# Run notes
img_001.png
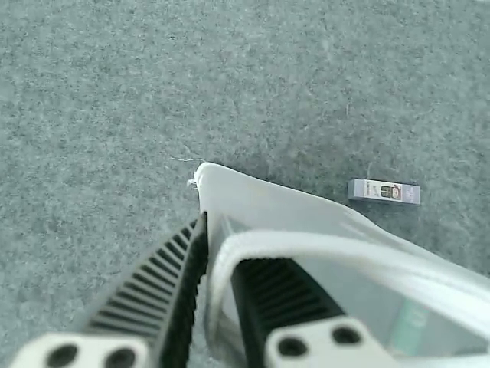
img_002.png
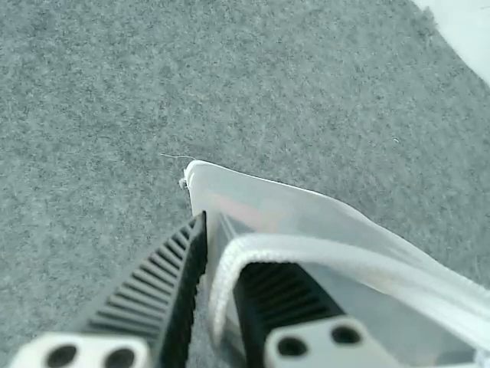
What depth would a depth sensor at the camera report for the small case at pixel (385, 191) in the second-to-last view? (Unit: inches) 13 in
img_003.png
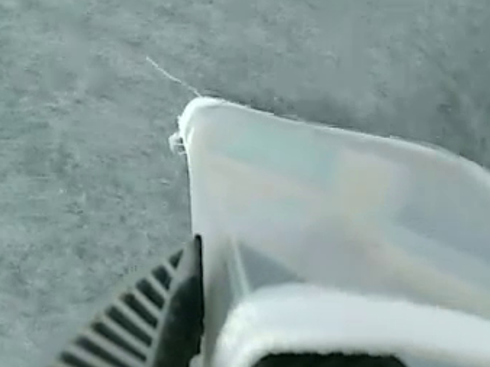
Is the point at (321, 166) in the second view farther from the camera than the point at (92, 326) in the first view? Yes
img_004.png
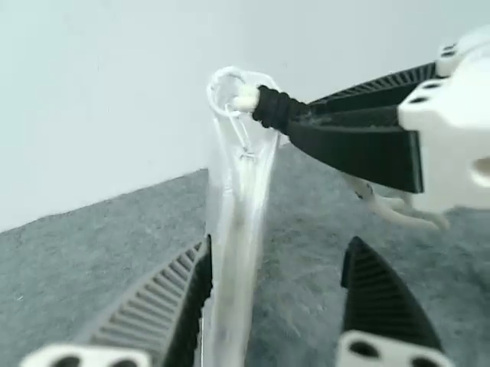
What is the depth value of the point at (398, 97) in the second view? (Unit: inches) 15 in
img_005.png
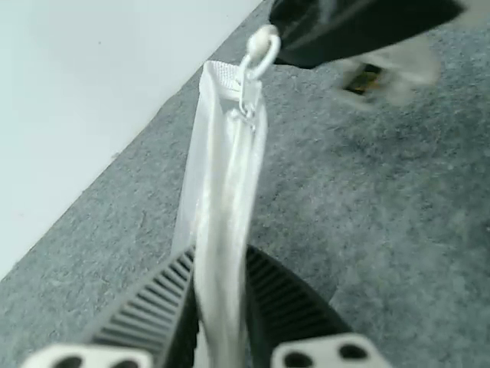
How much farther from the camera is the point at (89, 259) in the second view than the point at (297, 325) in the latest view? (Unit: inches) 7 in
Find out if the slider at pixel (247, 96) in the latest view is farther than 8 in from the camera No
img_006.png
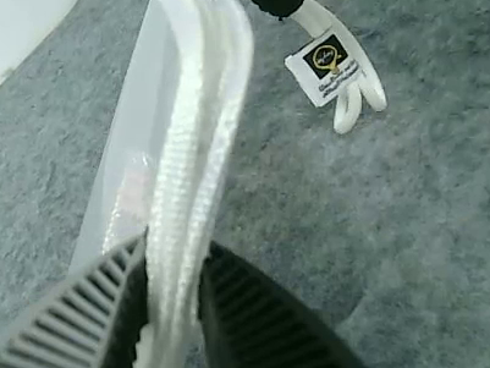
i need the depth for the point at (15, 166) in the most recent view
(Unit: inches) 17 in
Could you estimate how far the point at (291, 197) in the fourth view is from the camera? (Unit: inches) 16 in
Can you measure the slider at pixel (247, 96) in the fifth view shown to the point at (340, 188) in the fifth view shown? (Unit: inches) 6 in
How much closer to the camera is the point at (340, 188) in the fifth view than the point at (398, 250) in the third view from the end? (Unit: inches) 2 in
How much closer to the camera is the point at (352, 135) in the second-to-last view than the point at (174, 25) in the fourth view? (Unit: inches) 6 in
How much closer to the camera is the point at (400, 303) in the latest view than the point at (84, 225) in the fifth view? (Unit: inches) 9 in
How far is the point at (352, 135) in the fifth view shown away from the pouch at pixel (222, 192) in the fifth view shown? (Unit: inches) 8 in
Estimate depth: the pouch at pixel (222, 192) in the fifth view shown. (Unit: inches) 5 in
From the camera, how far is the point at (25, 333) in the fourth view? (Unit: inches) 14 in
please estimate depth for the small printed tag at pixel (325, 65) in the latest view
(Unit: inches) 10 in
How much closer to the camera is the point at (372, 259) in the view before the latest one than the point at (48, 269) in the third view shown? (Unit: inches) 3 in
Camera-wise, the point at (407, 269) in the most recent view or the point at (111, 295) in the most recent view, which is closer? The point at (111, 295) in the most recent view
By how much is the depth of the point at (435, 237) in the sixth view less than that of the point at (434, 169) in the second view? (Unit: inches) 5 in
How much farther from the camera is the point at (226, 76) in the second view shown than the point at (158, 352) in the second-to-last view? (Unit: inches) 10 in
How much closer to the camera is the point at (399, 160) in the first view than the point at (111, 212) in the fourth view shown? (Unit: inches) 5 in
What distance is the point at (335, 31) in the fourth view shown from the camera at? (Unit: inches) 21 in
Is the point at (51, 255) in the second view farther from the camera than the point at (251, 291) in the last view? Yes
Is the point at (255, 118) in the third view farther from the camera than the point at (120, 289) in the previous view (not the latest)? No
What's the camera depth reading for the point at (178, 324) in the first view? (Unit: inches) 4 in
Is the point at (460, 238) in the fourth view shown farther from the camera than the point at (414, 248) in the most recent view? Yes
